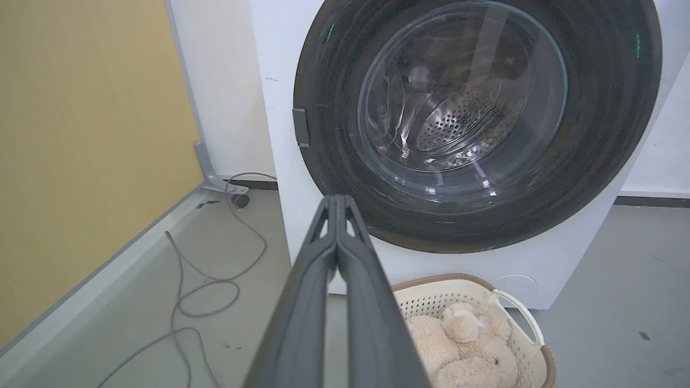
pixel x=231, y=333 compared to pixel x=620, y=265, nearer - pixel x=231, y=333
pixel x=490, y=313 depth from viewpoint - 0.502 meters
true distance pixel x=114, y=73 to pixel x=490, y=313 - 1.094 meters
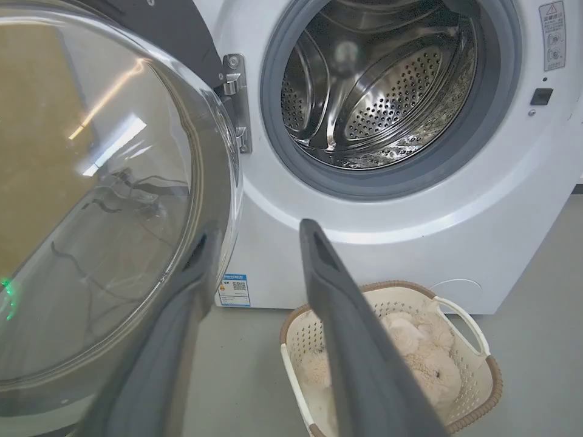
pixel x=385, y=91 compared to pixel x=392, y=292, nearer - pixel x=392, y=292
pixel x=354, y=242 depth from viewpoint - 0.546 meters
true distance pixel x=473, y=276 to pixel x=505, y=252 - 0.073 meters
